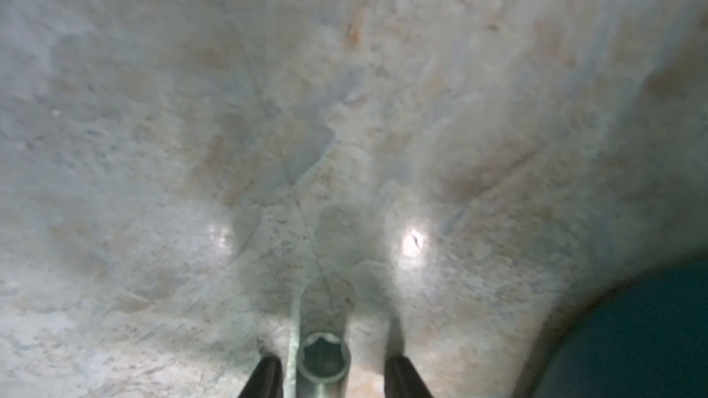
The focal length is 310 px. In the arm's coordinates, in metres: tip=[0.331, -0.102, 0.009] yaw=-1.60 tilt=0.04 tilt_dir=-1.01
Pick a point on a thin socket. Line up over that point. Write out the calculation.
Thin socket: pixel (322, 356)
Going straight down, the gripper lands at: (334, 372)
Gap right in the picture ≈ -0.003 m
Gap up in the picture ≈ 0.016 m
Picture right, in the arm's axes = (cos(yaw), sin(yaw)) = (cos(-1.60), sin(-1.60)) = (-0.029, -1.000)
Picture up, in the arm's axes = (-sin(yaw), cos(yaw)) = (1.000, -0.029)
Move = gap right × picture right + gap up × picture up = -0.003 × (-0.029, -1.000) + 0.016 × (1.000, -0.029) = (0.016, 0.003) m
Goal = tip + move = (0.331, -0.102) + (0.016, 0.003) = (0.347, -0.099) m
Length of the move = √(0.016² + 0.003²) = 0.016 m
Lined up before the move (within 0.02 m)? 0.016 < 0.02, so yes
